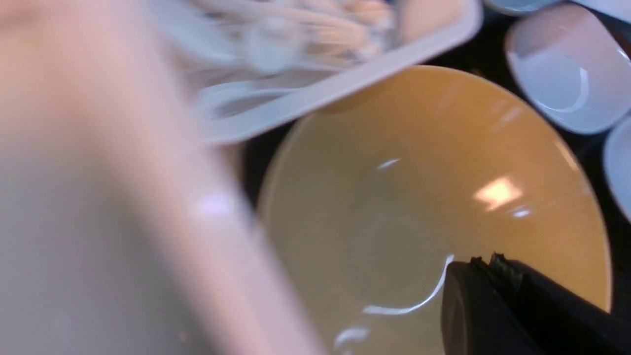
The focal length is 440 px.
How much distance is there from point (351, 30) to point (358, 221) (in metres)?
0.14

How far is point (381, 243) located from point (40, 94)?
26.7 centimetres

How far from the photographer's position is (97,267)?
28.6 centimetres

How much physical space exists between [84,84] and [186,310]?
172mm

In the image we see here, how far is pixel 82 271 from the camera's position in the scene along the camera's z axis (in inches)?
11.16

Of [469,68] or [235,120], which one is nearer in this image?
[235,120]

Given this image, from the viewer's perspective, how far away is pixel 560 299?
3.75 inches

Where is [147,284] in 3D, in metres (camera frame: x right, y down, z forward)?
(-0.110, 0.066, 0.290)

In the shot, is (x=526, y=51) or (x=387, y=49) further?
(x=526, y=51)

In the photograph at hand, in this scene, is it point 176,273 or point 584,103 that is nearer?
point 176,273

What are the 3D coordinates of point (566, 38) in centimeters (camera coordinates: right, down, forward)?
(25.2, -14.6, 45.2)

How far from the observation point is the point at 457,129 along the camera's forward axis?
34.6 centimetres

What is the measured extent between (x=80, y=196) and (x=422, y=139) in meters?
0.25

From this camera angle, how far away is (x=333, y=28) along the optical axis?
0.31 meters

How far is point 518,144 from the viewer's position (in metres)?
0.35

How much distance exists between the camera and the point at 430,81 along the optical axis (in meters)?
0.32

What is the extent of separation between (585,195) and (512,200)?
5.0cm

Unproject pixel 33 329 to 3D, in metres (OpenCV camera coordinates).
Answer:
(-0.171, 0.088, 0.268)

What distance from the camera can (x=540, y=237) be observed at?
344 millimetres

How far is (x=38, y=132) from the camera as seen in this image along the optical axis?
0.30 m

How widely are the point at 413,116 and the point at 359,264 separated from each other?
11.8 cm
